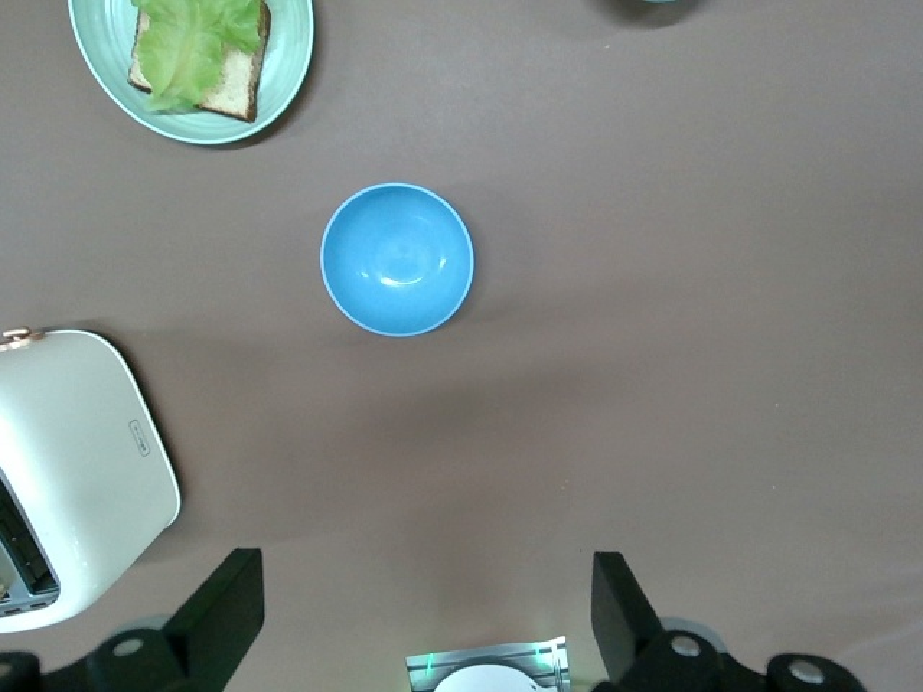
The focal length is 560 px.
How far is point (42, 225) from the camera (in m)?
0.525
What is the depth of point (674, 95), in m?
0.499
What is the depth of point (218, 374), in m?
0.570
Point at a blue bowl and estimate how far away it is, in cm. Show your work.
Location: (395, 248)
Edges: (320, 260), (473, 260)
Size in the image = 473 - 320 = 153 px
Real size ≈ 13.4 cm
Depth = focal length × real size / size in the image = 560 × 13.4 / 153 = 49.0 cm
